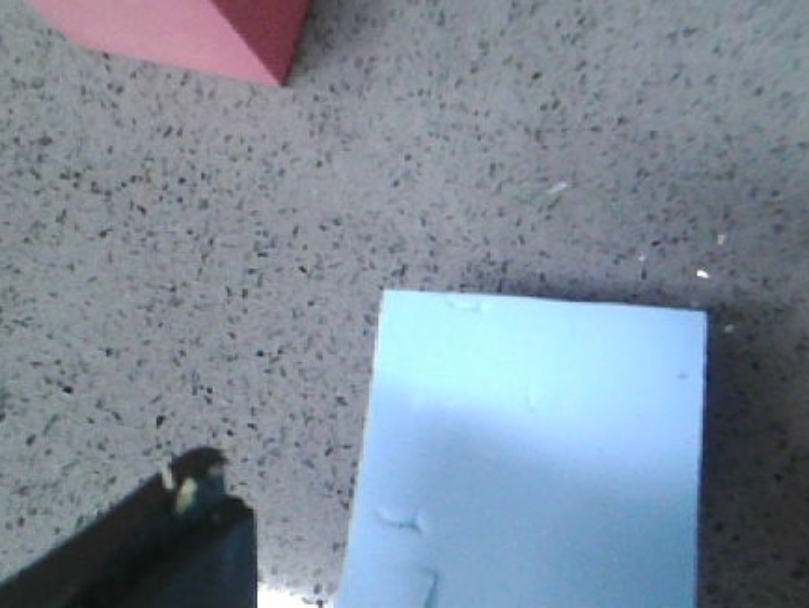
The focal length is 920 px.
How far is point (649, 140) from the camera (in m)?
0.24
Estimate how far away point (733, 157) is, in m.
0.24
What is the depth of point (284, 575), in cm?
22.2
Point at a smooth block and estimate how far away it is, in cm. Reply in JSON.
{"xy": [528, 476], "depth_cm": 16.4}
